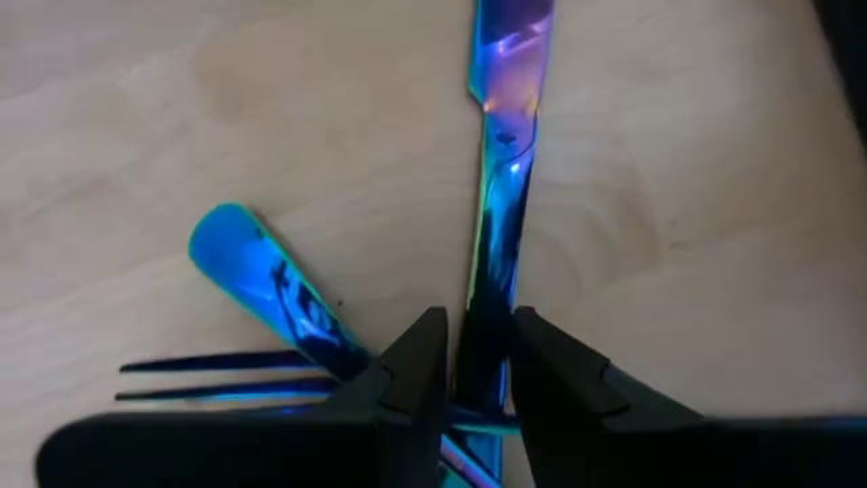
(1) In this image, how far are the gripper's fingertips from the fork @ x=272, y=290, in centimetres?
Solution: 4.9cm
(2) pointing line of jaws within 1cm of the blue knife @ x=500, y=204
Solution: No
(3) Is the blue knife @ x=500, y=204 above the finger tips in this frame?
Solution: Yes
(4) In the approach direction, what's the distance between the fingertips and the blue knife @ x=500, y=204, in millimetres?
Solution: 6mm
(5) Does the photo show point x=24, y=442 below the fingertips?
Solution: Yes
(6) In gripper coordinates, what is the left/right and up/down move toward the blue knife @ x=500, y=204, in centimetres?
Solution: Right: 0.5cm, up: 2.8cm
